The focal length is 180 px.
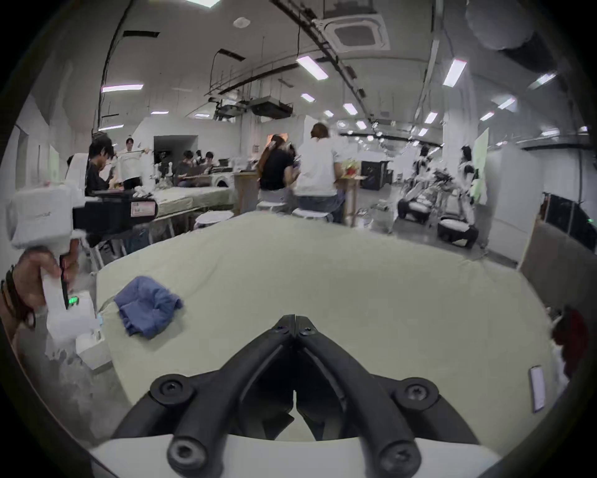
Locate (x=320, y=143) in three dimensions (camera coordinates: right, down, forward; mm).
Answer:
(183, -815, 1364)

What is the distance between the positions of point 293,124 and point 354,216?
5.841 m

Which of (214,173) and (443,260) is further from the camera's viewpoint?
(214,173)

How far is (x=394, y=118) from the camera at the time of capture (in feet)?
18.755

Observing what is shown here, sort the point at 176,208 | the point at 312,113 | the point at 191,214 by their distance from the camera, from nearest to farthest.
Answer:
1. the point at 176,208
2. the point at 191,214
3. the point at 312,113

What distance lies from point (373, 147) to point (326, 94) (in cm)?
305.5

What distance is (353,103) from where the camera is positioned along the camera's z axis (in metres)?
5.646

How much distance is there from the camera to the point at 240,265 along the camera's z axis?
60.5 centimetres

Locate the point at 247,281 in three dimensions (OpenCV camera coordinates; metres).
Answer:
(-0.159, 0.131, 0.523)

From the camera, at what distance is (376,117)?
607.2 cm

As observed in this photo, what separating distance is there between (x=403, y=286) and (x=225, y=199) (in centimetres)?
201.0

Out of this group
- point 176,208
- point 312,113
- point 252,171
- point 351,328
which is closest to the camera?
point 351,328

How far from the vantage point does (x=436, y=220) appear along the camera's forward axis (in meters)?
3.043

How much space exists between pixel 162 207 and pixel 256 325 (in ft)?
5.101

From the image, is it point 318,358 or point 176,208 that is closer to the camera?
point 318,358

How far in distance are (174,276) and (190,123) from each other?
23.989ft

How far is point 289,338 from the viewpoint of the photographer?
0.083m

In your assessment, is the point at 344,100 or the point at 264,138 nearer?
the point at 344,100

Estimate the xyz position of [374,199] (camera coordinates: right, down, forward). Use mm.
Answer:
(2314, -1205, 4998)

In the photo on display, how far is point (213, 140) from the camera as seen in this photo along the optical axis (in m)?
5.852

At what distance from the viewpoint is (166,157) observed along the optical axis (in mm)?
4984

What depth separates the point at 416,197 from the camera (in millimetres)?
3143

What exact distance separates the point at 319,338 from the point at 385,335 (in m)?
0.364
